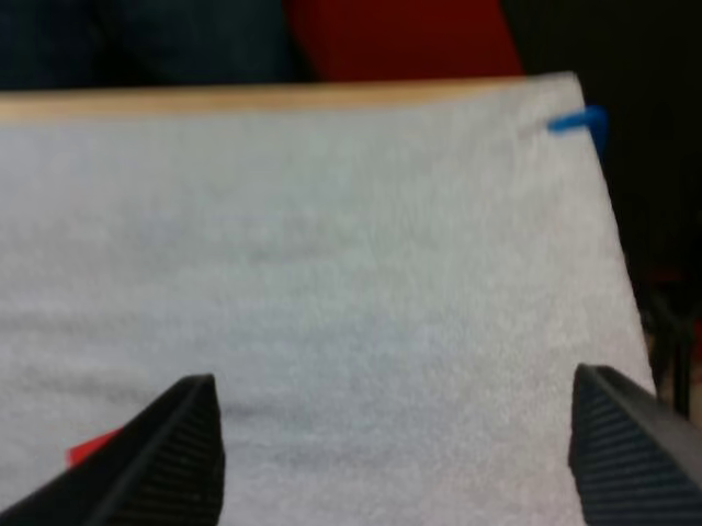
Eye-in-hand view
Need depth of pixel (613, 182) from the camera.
about 41.0 inches
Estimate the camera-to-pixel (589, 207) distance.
about 22.0 inches
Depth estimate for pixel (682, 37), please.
about 33.6 inches
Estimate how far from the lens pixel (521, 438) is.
about 17.3 inches
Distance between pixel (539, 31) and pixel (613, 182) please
about 11.6 inches
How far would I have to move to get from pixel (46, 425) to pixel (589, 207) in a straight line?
about 17.7 inches
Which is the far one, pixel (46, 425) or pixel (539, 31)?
pixel (539, 31)
